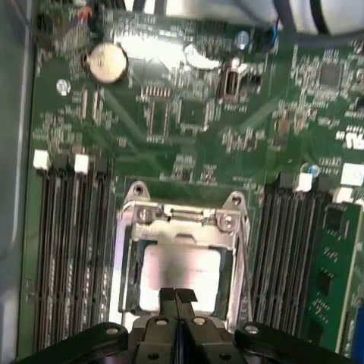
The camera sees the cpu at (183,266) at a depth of 16.9 cm.
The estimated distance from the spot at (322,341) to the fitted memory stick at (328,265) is 4.0 cm.
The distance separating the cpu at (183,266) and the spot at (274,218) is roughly 6.0 cm.
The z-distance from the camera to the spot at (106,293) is 17.2 cm.
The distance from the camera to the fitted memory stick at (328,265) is 16.7 cm.
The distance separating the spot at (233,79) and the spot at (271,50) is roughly 3.3 cm.
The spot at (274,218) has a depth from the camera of 17.8 cm.
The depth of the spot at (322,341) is 16.3 cm.
